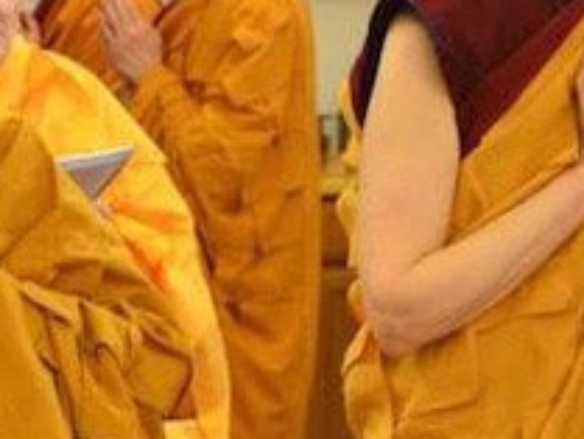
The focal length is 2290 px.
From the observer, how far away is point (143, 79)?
14.7 feet

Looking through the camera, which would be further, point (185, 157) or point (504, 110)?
point (185, 157)

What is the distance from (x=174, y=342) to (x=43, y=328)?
0.54ft

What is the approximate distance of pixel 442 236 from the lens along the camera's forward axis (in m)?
2.18

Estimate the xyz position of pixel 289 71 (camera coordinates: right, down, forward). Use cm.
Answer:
(-1, -30, 457)

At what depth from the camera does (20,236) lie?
2.09 metres

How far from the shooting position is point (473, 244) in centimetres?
214

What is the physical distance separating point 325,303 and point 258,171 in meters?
1.00

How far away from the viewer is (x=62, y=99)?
310cm

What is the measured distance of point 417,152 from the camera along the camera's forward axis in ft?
7.14

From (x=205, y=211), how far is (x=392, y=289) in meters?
2.41

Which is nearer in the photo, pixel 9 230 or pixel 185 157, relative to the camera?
pixel 9 230

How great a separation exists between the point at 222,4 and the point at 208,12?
0.11ft

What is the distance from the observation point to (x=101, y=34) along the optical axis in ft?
14.8

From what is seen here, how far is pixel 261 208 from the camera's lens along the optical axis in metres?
4.59

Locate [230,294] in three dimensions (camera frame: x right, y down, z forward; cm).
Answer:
(-12, 15, 462)

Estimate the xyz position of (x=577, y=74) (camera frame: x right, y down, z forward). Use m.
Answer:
(0.27, -0.14, 2.20)

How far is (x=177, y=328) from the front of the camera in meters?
2.22

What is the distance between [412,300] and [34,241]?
0.36 metres

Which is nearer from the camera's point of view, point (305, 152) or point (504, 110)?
point (504, 110)

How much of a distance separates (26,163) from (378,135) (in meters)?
0.35
